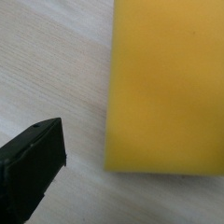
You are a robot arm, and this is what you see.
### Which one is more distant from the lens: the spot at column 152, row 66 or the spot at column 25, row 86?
spot at column 25, row 86

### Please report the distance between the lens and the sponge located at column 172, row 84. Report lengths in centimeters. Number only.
9.9

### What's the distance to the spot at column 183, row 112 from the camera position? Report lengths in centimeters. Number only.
9.9

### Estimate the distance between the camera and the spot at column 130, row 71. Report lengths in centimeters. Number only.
9.3

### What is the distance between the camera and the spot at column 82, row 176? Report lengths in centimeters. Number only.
13.6

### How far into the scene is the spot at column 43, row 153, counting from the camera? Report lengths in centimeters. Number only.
7.8

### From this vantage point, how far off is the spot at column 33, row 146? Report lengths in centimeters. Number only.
7.3

